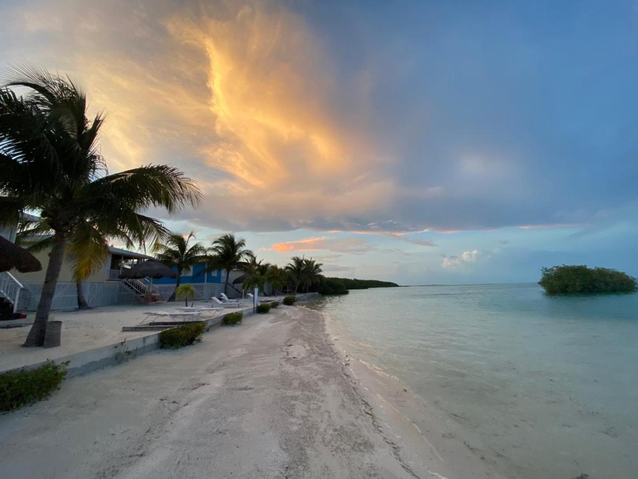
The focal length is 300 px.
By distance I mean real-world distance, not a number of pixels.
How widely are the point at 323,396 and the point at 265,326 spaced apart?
802 centimetres

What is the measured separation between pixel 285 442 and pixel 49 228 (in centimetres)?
1122

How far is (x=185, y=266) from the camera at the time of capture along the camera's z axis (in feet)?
74.1

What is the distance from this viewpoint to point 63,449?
291 cm

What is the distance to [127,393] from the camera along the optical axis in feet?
14.4

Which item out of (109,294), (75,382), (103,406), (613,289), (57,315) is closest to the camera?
(103,406)

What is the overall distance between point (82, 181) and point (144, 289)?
1526 cm

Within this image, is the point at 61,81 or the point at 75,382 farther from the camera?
the point at 61,81

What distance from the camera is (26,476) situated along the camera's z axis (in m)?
2.51

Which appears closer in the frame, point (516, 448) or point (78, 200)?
point (516, 448)

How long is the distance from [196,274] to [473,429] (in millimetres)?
26050

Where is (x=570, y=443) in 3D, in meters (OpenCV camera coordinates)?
(3.65, 2.96, 4.34)

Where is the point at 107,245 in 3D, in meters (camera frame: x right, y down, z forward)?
(-6.21, 0.18, 8.77)

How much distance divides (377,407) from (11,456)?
4.45 m

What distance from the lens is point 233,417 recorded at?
3814 millimetres

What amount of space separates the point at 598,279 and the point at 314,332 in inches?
2470

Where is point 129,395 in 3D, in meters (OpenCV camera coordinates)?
(-2.74, 2.26, 4.32)

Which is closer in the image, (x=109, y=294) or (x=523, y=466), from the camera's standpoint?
(x=523, y=466)

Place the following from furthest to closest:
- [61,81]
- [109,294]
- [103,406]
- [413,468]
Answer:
[109,294] → [61,81] → [103,406] → [413,468]

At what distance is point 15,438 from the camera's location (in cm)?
306

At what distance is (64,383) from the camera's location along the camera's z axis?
182 inches

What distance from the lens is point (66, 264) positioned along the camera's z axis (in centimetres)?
1580

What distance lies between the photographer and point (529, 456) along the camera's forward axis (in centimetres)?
393
